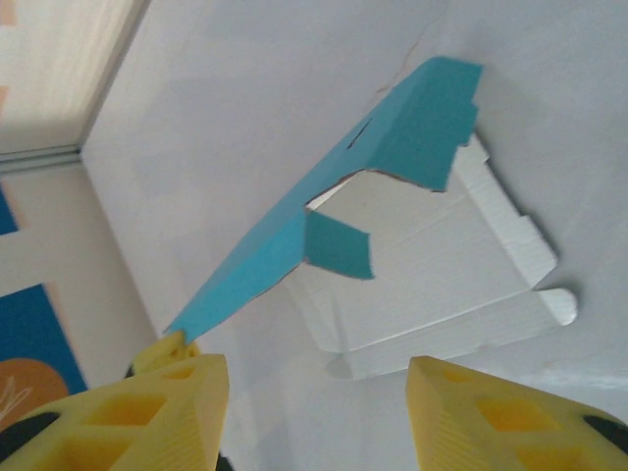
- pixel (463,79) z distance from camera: 9 inches
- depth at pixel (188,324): 10 inches
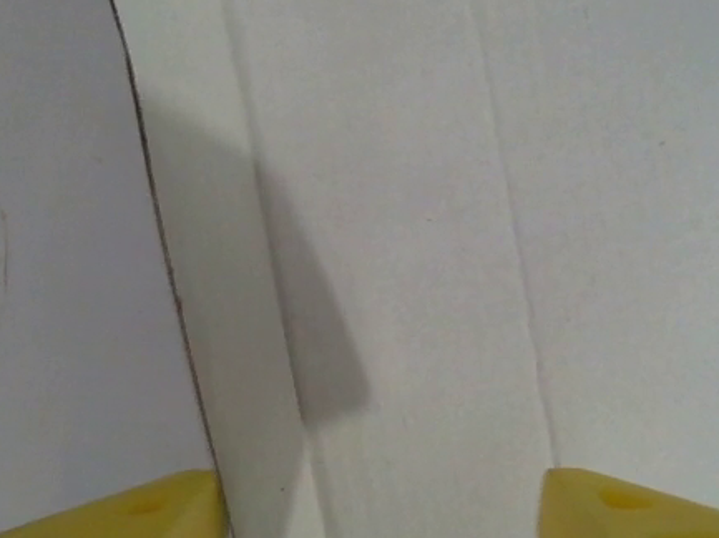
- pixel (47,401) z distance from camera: 12 inches
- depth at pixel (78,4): 12 inches
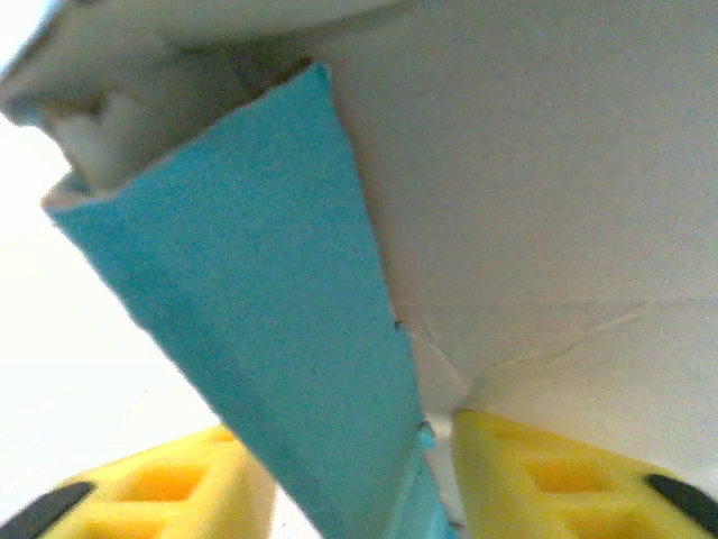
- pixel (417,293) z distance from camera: 3 inches
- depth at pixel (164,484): 3 inches
